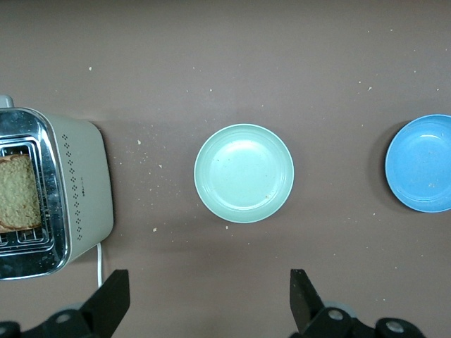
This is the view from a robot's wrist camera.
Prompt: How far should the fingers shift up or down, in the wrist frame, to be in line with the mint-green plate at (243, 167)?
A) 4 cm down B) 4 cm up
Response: B) 4 cm up

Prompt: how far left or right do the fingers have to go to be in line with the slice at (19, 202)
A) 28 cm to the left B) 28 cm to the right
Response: A) 28 cm to the left

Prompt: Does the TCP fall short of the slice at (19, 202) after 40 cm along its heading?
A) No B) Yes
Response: A) No

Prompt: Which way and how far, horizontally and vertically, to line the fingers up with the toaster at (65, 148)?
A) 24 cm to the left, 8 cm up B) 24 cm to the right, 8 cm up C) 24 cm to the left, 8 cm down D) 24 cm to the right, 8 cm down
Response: A) 24 cm to the left, 8 cm up

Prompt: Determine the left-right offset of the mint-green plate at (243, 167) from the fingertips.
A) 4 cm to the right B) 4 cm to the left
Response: A) 4 cm to the right

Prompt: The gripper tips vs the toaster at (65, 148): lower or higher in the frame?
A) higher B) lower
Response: B) lower

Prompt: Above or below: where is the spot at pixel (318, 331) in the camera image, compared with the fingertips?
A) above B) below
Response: B) below

